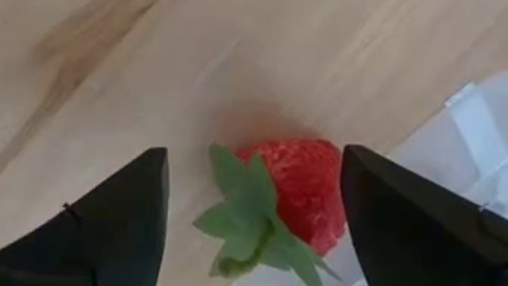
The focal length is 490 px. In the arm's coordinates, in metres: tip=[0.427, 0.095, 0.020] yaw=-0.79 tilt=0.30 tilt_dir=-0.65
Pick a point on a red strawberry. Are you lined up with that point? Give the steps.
Red strawberry: at (303, 192)
Where the gripper would land: (218, 124)
Error right in the picture ≈ 0.020 m
Error up in the picture ≈ -0.017 m
Picture right, in the arm's axes = (cos(yaw), sin(yaw)) = (cos(-0.79), sin(-0.79)) = (0.704, -0.710)
Picture up, in the arm's axes = (-sin(yaw), cos(yaw)) = (0.710, 0.704)
Move = error right × picture right + error up × picture up = 0.020 × (0.704, -0.710) + (-0.017) × (0.710, 0.704) = (0.002, -0.026) m
New position = tip + move = (0.427, 0.095) + (0.002, -0.026) = (0.429, 0.069) m
Length of the move = √(0.002² + (-0.026)²) = 0.026 m
Lined up (within 0.02 m)? 0.026 ≥ 0.02, so no
